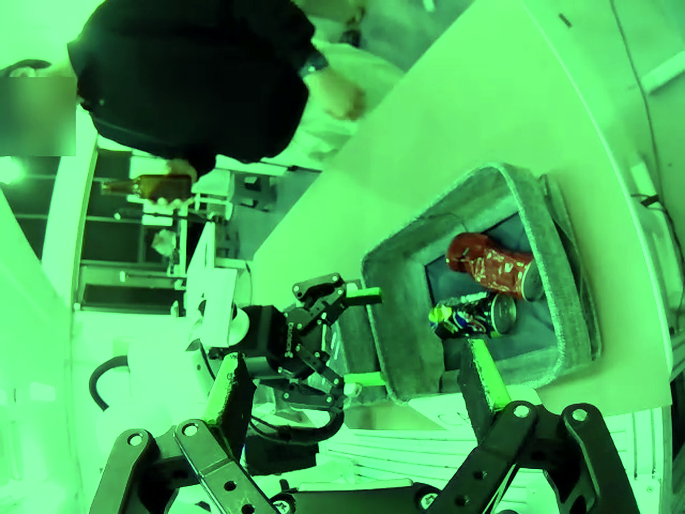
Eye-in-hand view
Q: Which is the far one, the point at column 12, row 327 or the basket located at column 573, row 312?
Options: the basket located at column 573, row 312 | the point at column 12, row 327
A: the point at column 12, row 327
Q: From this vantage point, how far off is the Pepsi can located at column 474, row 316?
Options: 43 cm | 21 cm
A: 43 cm
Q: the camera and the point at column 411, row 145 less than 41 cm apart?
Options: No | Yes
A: No
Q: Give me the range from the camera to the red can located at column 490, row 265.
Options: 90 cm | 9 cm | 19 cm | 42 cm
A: 42 cm
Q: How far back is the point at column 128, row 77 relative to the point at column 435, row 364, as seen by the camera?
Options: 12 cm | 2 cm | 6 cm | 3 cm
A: 12 cm
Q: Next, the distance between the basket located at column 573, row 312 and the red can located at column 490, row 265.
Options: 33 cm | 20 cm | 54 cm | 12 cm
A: 12 cm
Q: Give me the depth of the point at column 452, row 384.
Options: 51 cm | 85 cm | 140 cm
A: 51 cm
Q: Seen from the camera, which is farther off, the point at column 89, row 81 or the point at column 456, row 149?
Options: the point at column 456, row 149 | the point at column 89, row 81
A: the point at column 89, row 81
